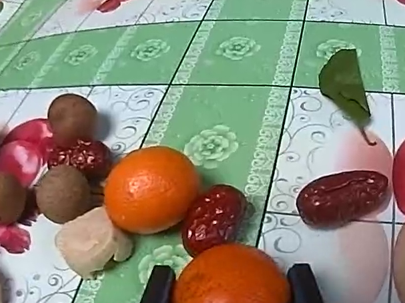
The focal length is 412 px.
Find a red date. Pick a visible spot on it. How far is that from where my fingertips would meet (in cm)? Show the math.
Where the fingertips would meet: at (232, 289), depth ≈ 12.9 cm
Red date: at (213, 219), depth ≈ 12.9 cm
Forward = object depth − fingertip depth = 12.9 − 12.9 = 0.0 cm
Right of the fingertips ≈ -0.6 cm
Down from the fingertips ≈ -2.3 cm
Total distance = √(forward² + right² + down²) = √(0.0² + (-0.6)² + (-2.3)²) = 2.4 cm
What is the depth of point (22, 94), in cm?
22.4
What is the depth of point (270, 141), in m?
0.166
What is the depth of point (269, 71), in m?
0.193
